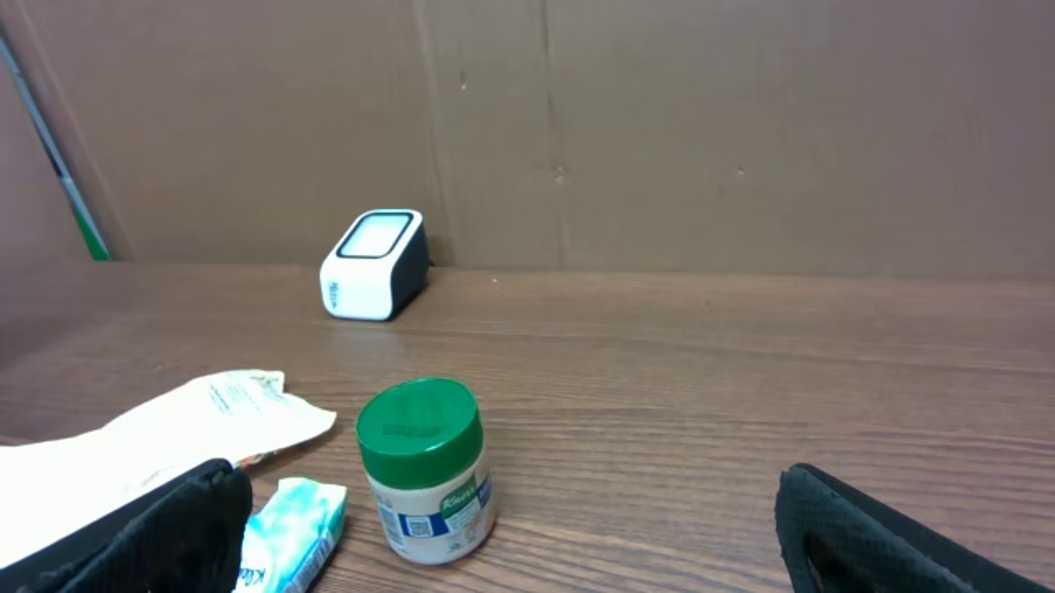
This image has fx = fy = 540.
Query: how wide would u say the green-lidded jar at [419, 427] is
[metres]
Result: 0.061
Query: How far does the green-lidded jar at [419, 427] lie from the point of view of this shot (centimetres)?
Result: 28.0
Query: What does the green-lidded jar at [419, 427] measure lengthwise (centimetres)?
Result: 10.1
